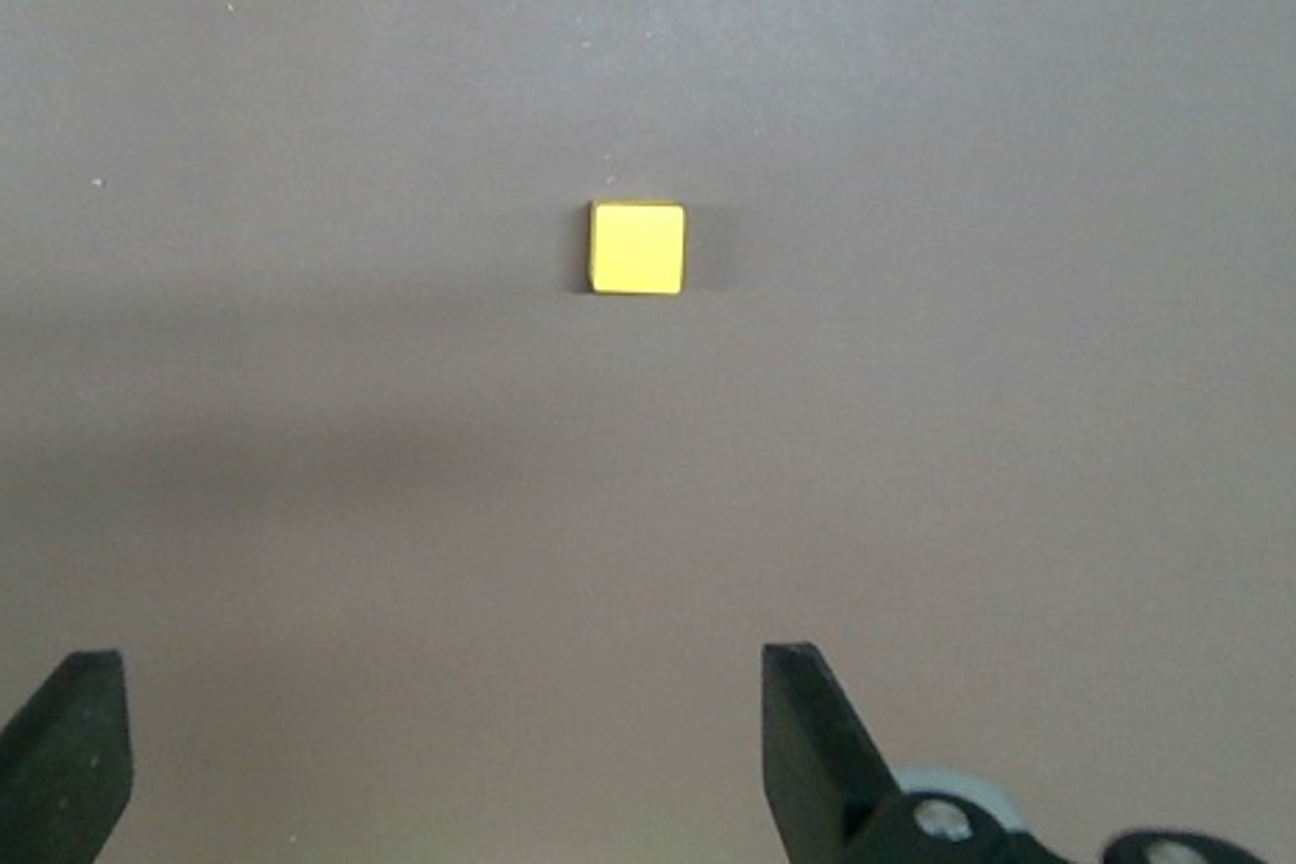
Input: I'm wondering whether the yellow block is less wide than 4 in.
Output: yes
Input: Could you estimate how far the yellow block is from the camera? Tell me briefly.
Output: I'd say 24.9 in.
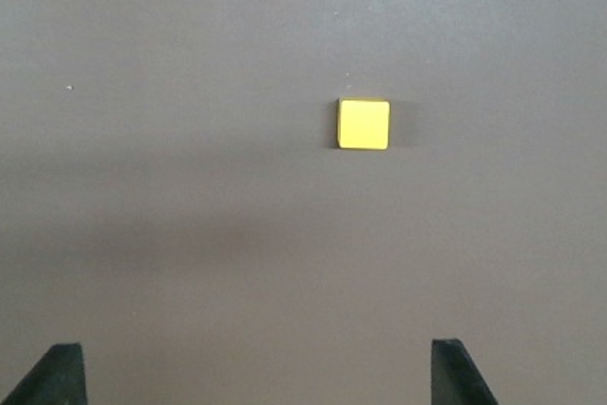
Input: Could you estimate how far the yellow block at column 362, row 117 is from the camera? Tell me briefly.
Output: I'd say 24.9 in.
